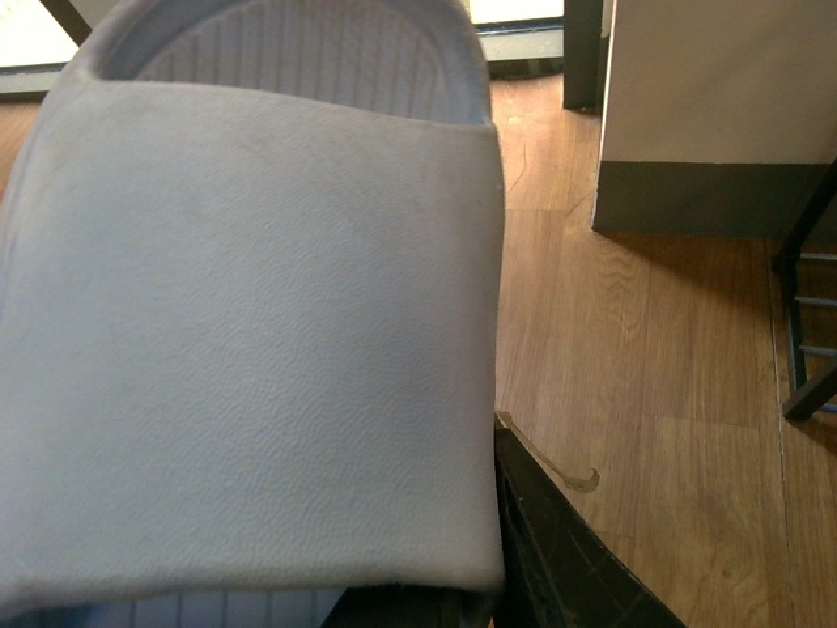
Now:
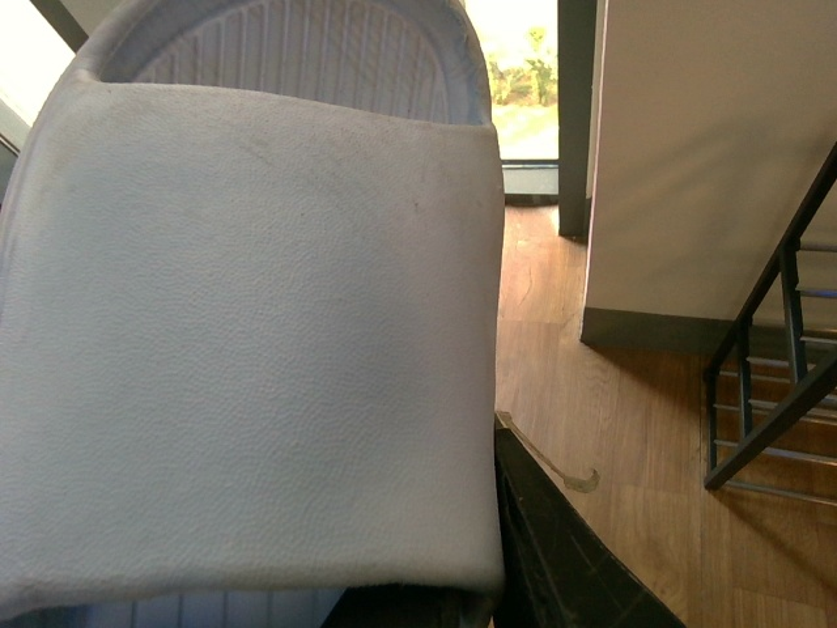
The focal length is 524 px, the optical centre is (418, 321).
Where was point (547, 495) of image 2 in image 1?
on the gripper
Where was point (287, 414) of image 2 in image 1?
moved
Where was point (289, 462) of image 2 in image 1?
moved
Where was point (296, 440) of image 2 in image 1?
moved
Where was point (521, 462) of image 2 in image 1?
on the gripper
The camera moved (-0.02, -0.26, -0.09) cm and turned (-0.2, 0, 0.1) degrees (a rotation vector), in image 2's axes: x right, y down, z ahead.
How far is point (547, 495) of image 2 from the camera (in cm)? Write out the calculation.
Same point in image 1: it moves with the camera, so can't triangulate
Estimated depth ≈ 7.2 cm
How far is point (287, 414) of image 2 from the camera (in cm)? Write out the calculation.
Same point in image 1: it moved, so can't triangulate
Estimated depth ≈ 6.1 cm
